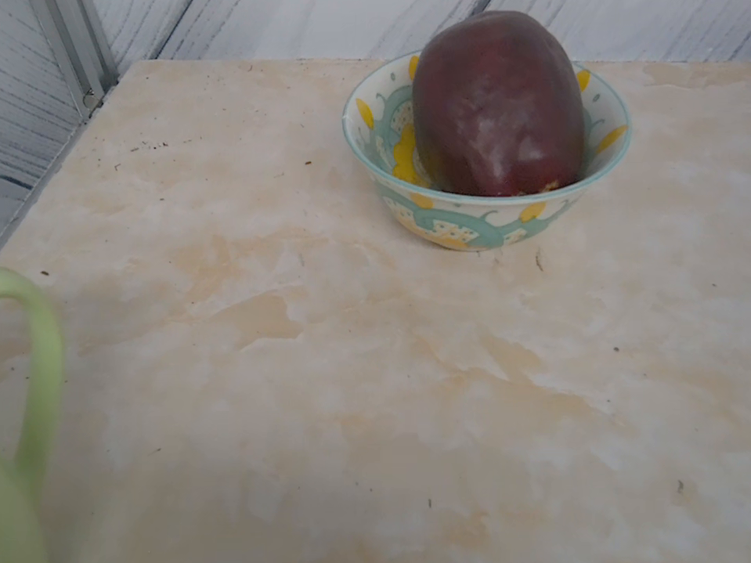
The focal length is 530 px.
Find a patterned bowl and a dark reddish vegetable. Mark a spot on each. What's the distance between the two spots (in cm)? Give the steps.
Patterned bowl: pixel (467, 224), depth ≈ 21.4 cm
Dark reddish vegetable: pixel (498, 110), depth ≈ 20.1 cm
Gap across the image ≈ 4.0 cm
Depth gap = 21.4 - 20.1 = 1.3 cm
Straight-line distance = √(gap across the image² + depth gap²) = √(4.0² + 1.3²) = 4.2 cm
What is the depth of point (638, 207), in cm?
25.5
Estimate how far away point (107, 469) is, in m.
0.192
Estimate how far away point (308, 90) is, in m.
0.339
